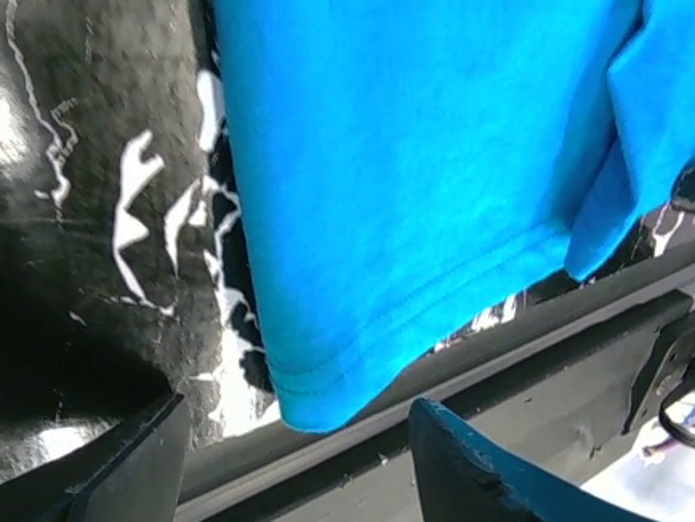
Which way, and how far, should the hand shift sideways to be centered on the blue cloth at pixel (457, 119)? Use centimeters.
3.9 centimeters right.
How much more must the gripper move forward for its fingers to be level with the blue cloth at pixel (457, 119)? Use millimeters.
55 millimeters.
